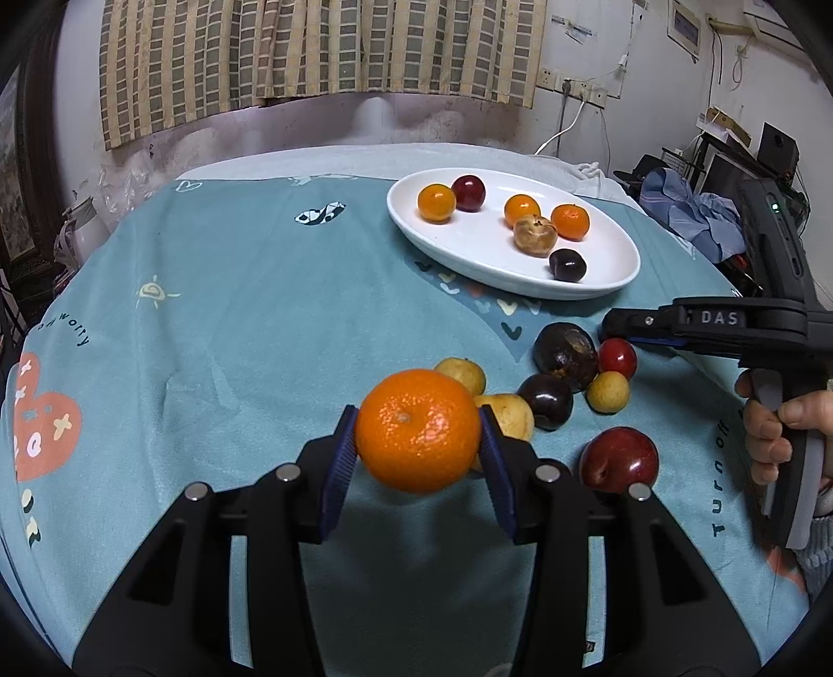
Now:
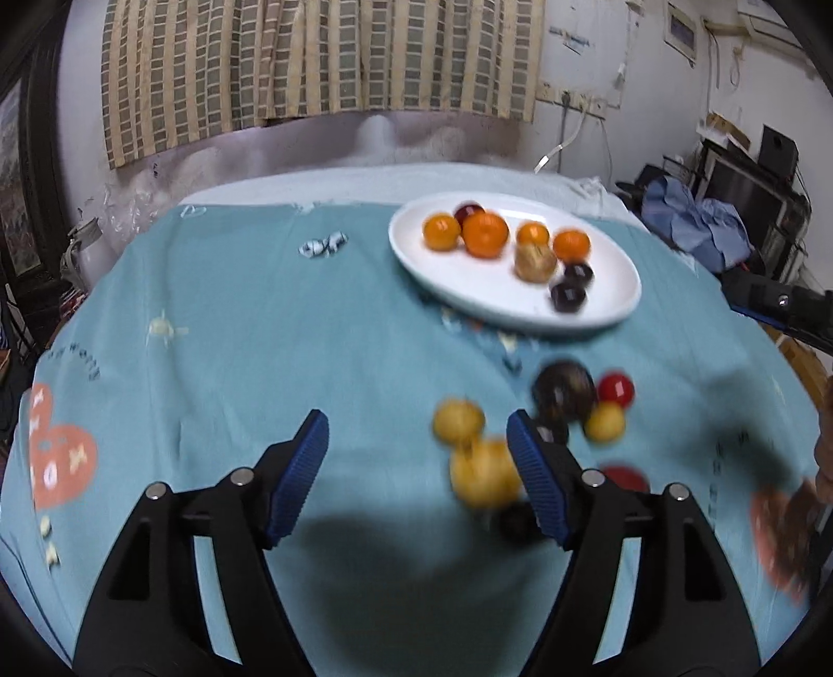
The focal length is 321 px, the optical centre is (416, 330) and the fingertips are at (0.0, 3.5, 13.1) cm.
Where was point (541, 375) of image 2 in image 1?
[542, 339]
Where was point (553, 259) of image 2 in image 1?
[551, 230]
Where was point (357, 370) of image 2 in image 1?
[352, 331]
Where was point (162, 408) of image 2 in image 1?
[149, 369]
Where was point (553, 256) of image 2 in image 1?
[552, 228]
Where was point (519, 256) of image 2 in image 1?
[518, 226]
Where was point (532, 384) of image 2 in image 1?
[533, 347]
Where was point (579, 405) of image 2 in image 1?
[582, 370]
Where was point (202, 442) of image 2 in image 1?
[188, 402]
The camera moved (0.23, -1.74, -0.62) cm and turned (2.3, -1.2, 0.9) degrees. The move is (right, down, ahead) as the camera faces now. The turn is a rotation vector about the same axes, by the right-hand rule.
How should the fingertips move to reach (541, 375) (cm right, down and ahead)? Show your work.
Match in image 1: (542, 339)
Lens distortion: too large to triangulate
Depth by eye ≈ 18.6 cm
Right of the camera ≈ 7.7 cm
Down from the camera ≈ 2.8 cm
Offset = (right, down, depth) - fingertips = (7.7, 2.8, 18.6) - (0.0, 3.5, 13.1) = (7.7, -0.7, 5.5) cm
Between the fingers? no
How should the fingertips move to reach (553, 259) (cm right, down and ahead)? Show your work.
Match in image 1: (551, 230)
Lens distortion: too large to triangulate
Depth by eye ≈ 26.6 cm
Right of the camera ≈ 12.3 cm
Down from the camera ≈ -6.5 cm
Offset = (right, down, depth) - fingertips = (12.3, -6.5, 26.6) - (0.0, 3.5, 13.1) = (12.3, -10.0, 13.5) cm
Between the fingers? no
